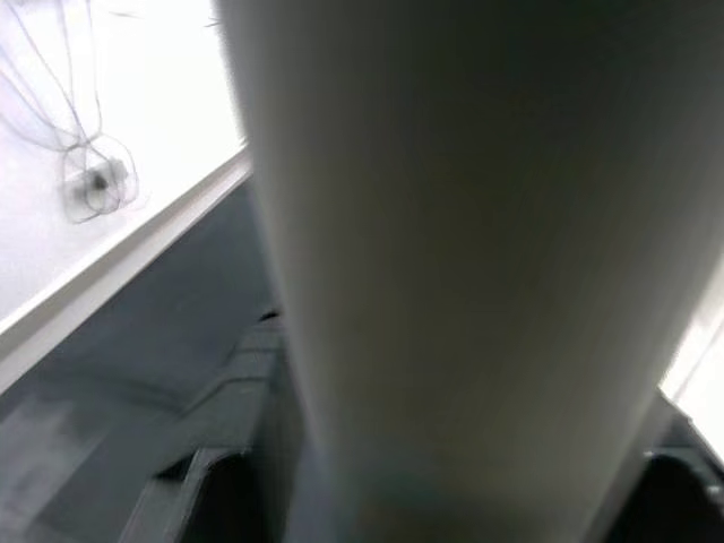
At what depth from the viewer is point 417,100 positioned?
0.039 m

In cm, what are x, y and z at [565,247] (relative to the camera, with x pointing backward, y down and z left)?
(-4.3, -0.2, -1.9)

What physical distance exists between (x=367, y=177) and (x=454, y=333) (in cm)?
1.9

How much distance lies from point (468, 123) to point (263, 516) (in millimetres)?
58

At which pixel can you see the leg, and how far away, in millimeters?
[453,226], 43 millimeters

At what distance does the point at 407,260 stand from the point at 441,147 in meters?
0.012

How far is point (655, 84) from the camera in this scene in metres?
0.037

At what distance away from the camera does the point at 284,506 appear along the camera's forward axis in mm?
68

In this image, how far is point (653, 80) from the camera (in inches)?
1.45

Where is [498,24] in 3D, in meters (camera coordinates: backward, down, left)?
(-0.035, -0.018, -0.010)

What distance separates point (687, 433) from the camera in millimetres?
58

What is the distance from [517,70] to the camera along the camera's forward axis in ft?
0.120

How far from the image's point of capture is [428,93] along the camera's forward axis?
1.52 inches

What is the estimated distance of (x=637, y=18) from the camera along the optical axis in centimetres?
3.5
